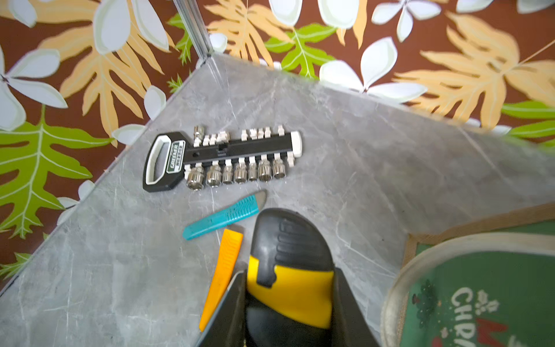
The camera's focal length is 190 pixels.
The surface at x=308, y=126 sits 42.0 cm from the camera.
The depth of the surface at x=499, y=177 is 33.7 cm.
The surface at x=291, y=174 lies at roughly 37.7 cm from the camera.
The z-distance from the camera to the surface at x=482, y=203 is 32.2 cm.
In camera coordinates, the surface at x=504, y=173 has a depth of 33.8 cm.
